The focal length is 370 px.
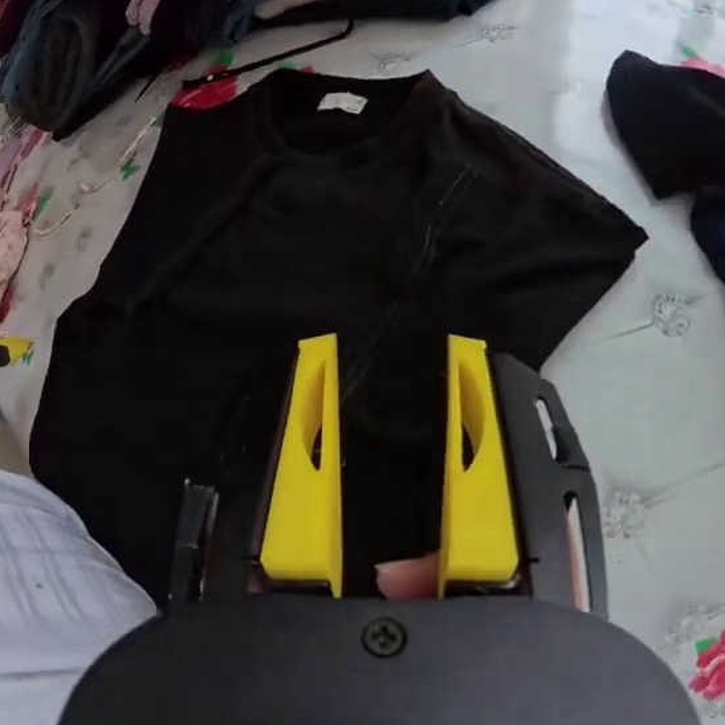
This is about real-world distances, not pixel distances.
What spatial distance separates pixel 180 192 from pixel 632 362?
0.453 meters

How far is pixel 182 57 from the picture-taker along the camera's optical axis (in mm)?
480

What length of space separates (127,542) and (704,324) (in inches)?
21.56

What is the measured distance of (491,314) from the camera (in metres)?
0.231

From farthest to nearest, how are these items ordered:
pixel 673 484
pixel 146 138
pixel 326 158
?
1. pixel 146 138
2. pixel 326 158
3. pixel 673 484

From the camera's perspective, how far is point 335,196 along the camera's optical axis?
12.00 inches

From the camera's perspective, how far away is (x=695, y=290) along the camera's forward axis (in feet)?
0.676

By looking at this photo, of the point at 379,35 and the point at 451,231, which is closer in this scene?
the point at 451,231

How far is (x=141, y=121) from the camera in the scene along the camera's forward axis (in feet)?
1.552

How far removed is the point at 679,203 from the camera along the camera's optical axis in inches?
8.57

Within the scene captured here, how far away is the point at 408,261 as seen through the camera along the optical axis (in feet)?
0.880

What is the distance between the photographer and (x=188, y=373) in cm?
32.0

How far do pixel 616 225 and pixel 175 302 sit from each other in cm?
38.6

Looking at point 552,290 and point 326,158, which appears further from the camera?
point 326,158

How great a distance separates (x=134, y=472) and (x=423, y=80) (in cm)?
46.1

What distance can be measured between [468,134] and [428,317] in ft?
0.529

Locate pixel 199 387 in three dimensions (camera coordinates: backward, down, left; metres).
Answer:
(-0.314, 0.023, 0.146)

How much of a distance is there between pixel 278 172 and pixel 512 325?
25.9 centimetres

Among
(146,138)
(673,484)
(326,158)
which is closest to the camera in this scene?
(673,484)

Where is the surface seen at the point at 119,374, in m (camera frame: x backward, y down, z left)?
(-0.348, 0.014, 0.258)

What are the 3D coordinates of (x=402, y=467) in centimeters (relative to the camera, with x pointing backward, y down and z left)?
(-24.7, 7.1, -2.7)

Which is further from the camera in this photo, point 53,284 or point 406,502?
point 53,284

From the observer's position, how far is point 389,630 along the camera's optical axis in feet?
0.154
